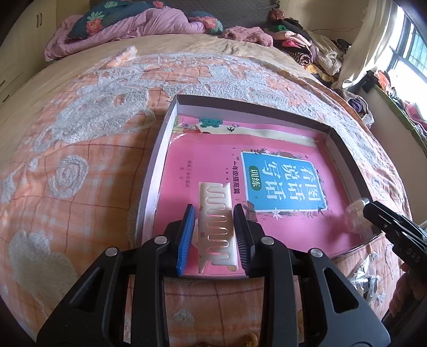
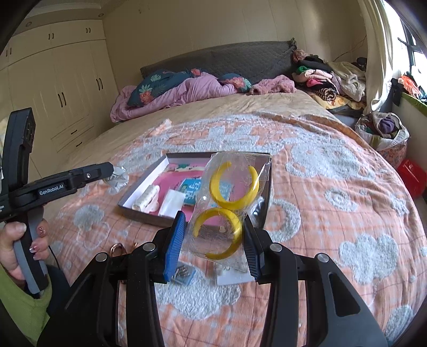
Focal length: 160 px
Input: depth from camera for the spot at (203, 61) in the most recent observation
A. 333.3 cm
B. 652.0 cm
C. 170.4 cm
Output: C.
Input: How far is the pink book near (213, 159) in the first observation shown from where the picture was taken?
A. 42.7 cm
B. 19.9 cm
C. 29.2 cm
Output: B.
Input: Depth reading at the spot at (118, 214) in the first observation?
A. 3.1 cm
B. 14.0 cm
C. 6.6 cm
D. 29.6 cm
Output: B.
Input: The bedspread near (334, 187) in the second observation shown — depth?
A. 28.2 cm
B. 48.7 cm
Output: A.
